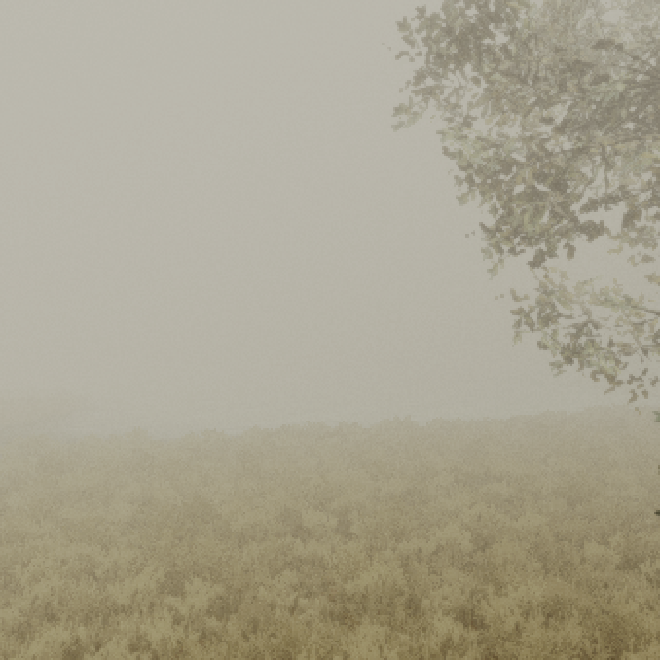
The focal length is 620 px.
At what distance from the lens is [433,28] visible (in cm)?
782

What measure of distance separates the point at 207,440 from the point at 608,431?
12.6m

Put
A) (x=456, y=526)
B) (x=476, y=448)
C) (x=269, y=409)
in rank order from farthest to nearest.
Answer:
(x=269, y=409)
(x=476, y=448)
(x=456, y=526)

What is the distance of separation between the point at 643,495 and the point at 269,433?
35.3 feet

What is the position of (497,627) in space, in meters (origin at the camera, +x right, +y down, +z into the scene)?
(1.50, 2.68, 5.45)

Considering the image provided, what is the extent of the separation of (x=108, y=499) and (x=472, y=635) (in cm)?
759

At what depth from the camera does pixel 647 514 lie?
9.72 metres

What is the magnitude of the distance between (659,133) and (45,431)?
22982 mm

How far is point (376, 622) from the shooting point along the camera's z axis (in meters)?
5.56

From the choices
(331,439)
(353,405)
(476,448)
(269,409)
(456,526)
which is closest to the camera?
(456,526)

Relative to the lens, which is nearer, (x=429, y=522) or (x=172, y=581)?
(x=172, y=581)

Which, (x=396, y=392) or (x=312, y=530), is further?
(x=396, y=392)

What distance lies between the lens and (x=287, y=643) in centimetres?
477

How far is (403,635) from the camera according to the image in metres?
5.40

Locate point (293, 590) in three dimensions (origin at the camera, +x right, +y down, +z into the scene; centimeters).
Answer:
(-41, 291, 677)

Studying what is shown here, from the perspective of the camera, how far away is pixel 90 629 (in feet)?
18.6

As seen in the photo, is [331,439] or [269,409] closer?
[331,439]

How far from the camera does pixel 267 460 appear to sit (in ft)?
46.5

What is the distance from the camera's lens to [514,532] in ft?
26.9

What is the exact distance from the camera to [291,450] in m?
15.1
